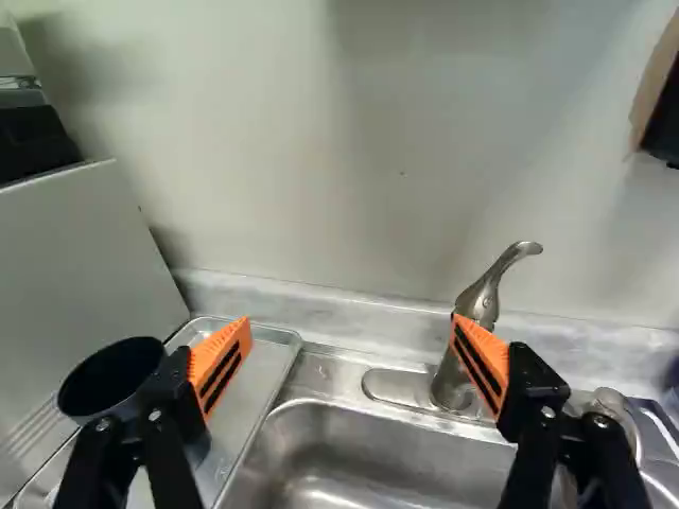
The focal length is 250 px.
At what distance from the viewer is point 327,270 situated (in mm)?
443

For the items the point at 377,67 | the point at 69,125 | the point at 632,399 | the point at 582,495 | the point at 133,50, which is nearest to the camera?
the point at 582,495

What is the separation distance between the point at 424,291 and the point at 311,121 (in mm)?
301

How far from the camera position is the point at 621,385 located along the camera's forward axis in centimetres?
38.3

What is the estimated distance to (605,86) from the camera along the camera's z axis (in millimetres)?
242

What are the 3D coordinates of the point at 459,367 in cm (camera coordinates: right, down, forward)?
(13.2, 12.3, 30.3)

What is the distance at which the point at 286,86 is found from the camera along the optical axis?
1.007 ft

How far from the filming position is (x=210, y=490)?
0.950ft

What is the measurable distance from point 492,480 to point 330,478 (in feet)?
0.869

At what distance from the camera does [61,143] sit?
11.77 inches

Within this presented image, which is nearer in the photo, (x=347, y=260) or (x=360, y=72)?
(x=360, y=72)

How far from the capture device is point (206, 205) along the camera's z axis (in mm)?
428

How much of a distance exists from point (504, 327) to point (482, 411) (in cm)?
12.8

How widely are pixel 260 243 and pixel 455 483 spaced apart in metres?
0.498

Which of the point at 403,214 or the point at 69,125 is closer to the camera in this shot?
the point at 403,214

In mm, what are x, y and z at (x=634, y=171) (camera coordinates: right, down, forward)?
(318, -104, 273)

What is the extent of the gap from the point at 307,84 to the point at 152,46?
0.214 metres

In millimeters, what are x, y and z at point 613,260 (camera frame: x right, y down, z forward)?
(349, -6, 328)

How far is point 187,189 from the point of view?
42.0 centimetres

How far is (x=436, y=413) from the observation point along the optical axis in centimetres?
35.8

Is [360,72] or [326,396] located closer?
[360,72]

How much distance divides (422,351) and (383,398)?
11.2 centimetres

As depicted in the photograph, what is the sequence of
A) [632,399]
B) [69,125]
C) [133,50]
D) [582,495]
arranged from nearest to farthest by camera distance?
[582,495] → [133,50] → [632,399] → [69,125]
